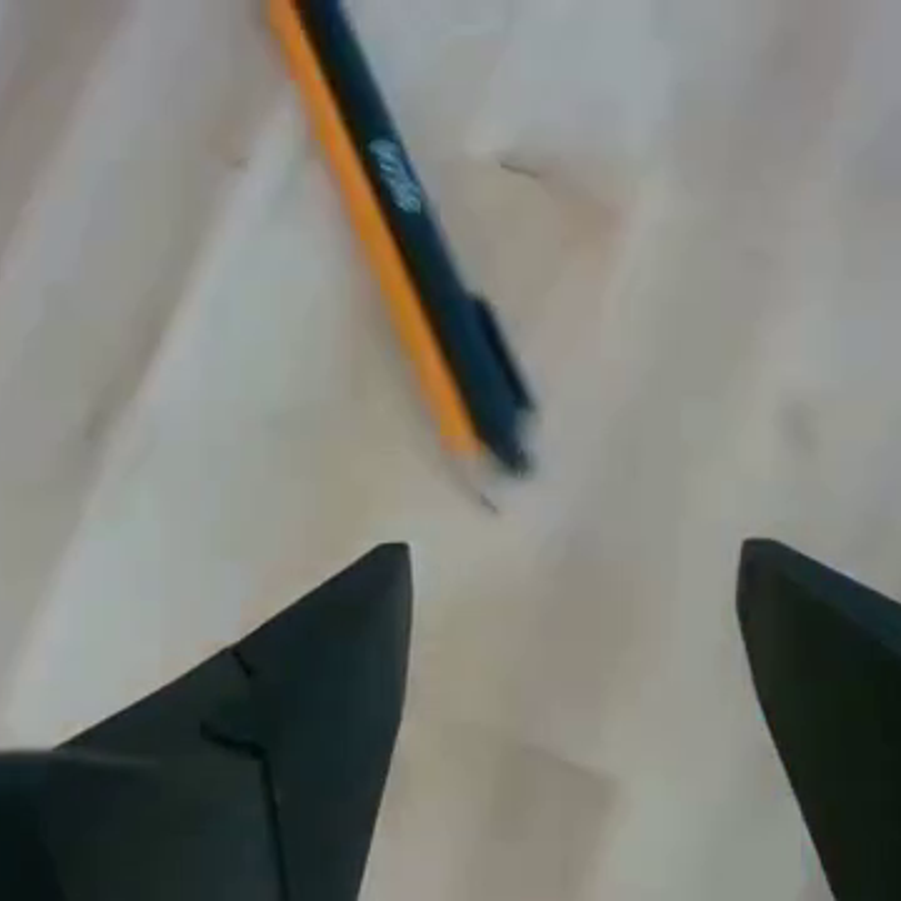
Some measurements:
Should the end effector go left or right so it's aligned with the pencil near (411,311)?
I'm going with left.
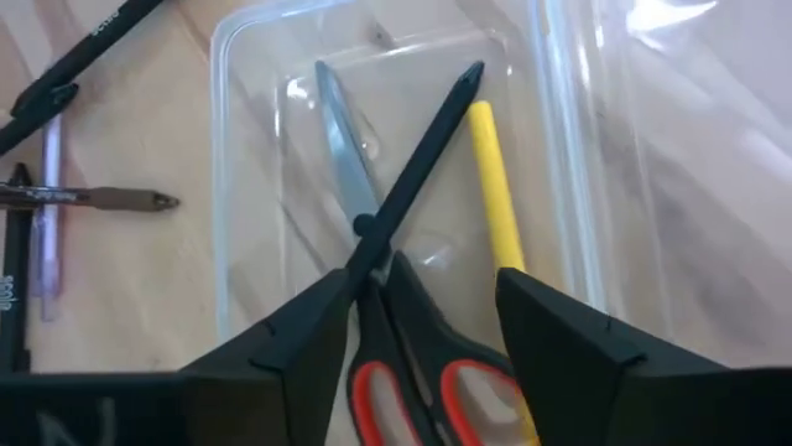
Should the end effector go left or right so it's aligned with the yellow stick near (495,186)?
I'm going with right.
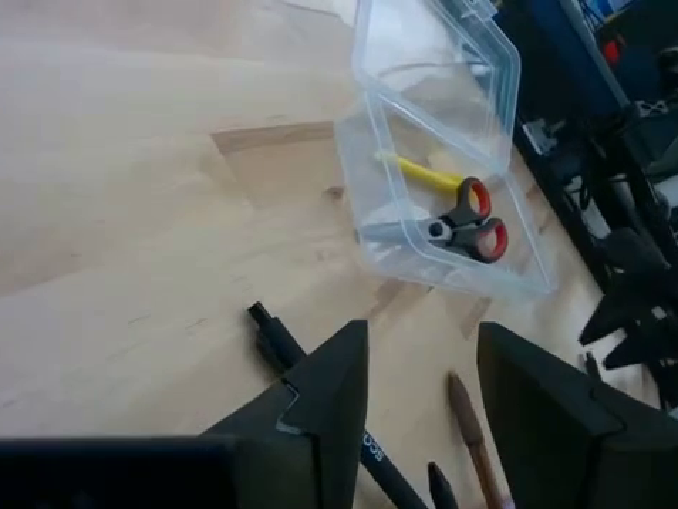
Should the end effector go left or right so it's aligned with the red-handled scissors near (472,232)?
I'm going with right.
